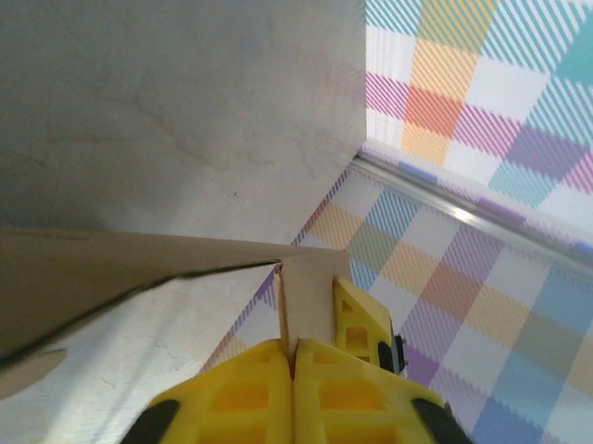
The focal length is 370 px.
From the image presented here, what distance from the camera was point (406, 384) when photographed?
0.068 metres

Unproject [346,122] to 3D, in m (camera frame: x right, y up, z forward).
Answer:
(0.097, 0.179, 0.646)

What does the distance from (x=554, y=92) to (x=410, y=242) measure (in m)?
0.378

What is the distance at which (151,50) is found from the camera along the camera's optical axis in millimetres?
272

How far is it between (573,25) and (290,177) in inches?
14.91

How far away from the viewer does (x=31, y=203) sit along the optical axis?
0.830ft

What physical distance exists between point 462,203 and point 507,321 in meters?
0.239

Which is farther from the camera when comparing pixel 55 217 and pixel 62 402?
pixel 62 402

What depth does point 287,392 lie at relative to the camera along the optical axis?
65mm

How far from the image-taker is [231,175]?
1.430 ft

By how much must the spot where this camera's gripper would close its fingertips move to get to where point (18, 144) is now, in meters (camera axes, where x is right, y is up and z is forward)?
(-0.174, 0.085, 0.136)

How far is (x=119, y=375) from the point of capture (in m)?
0.446

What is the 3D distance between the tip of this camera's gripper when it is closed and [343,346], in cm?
8.3

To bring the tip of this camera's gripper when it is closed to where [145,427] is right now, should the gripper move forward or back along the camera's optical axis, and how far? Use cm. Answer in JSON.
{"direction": "back", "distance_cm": 3.8}

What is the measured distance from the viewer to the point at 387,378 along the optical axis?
0.070 metres

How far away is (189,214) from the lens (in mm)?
406

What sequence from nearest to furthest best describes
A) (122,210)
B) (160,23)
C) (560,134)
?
(160,23)
(122,210)
(560,134)

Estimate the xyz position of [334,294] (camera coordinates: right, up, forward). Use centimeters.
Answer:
(2.0, -3.4, 17.3)

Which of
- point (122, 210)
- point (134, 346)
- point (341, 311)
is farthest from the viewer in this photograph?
point (134, 346)

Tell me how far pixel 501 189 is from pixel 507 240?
4.78 inches

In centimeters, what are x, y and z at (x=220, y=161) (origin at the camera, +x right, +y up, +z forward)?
(-7.9, 6.9, 40.6)

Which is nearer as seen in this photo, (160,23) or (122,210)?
(160,23)

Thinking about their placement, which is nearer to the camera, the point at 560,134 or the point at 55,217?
the point at 55,217

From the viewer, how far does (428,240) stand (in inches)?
29.66

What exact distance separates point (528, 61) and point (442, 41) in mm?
108

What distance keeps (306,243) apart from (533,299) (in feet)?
1.468

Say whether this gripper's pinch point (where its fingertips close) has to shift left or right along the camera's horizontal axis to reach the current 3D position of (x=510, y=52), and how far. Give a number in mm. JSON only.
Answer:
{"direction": "right", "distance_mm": 268}
